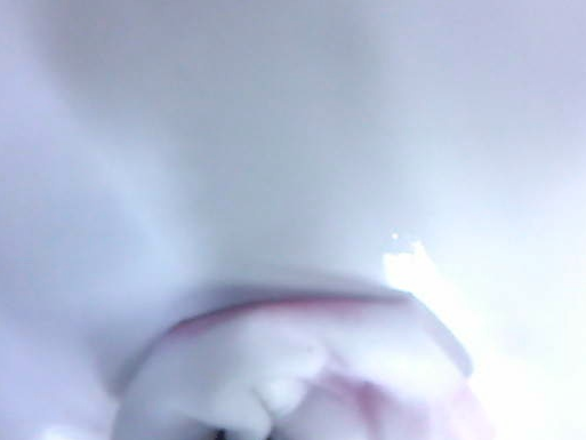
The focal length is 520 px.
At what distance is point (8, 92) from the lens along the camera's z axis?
7.4 centimetres

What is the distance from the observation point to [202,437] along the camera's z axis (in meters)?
0.10

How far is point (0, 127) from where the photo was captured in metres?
0.08

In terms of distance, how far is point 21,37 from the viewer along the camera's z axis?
0.07 m
